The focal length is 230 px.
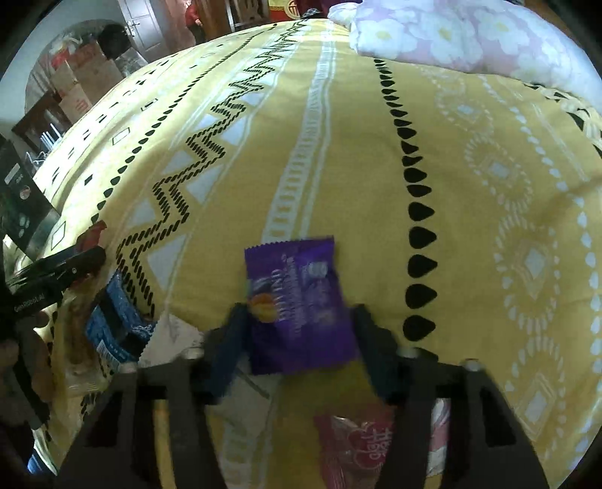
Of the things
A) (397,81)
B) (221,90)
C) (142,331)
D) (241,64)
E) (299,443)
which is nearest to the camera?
(299,443)

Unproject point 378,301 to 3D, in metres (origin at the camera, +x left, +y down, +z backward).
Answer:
(-0.040, 0.026, -0.111)

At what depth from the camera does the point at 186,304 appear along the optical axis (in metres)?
0.124

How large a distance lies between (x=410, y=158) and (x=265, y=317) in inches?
6.06

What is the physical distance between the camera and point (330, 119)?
0.190 m

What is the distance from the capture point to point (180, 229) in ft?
0.502

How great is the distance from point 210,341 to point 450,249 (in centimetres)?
13.5

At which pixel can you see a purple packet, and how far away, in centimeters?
(297, 305), 10.8 centimeters

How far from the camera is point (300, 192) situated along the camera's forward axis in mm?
151

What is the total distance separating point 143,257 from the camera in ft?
0.480

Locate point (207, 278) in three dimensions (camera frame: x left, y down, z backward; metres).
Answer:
(0.056, 0.017, -0.130)

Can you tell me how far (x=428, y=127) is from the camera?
0.169m

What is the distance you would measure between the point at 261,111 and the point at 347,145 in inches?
4.52

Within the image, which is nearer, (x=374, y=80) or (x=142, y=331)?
(x=142, y=331)

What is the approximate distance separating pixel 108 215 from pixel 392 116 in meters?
0.308

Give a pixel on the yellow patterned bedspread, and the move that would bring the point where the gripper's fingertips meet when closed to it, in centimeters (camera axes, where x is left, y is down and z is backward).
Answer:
(339, 151), offset (-2.9, -11.4, -3.7)

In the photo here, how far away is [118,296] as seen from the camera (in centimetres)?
11.7

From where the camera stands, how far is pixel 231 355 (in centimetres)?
8.4

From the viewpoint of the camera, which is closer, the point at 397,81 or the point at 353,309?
the point at 353,309
